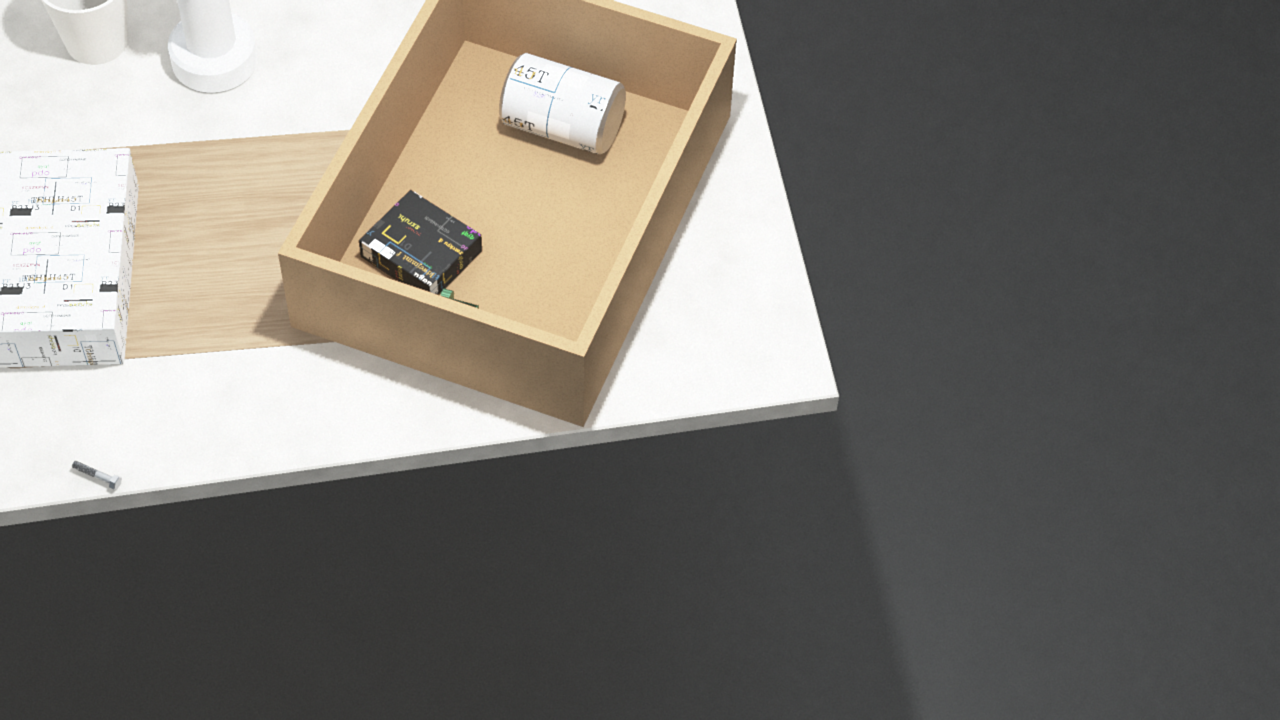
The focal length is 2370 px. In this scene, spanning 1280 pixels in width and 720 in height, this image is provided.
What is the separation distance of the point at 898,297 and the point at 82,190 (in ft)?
3.785

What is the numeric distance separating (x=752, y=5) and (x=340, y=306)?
4.141 feet

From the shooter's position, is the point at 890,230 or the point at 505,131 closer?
the point at 505,131

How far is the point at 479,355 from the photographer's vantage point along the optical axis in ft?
7.114

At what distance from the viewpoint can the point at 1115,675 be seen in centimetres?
274.2

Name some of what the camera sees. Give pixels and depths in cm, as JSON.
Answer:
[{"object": "box", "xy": [420, 244], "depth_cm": 227.3}, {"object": "can", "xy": [562, 103], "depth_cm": 232.4}]

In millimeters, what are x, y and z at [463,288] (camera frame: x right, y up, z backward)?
(-170, 69, -2282)

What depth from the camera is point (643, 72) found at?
93.93 inches

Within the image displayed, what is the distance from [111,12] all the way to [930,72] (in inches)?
49.90

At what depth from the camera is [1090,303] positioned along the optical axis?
9.935 ft

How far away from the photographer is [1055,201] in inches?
122.69

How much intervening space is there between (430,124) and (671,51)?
256 millimetres

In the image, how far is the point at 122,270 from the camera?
2.234m

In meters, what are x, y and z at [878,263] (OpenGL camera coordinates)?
(0.307, 0.124, -3.055)

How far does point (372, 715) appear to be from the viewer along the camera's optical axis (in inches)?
106.00

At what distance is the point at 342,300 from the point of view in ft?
7.156

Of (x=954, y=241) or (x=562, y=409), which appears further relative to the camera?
(x=954, y=241)

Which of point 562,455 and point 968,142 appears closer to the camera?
point 562,455
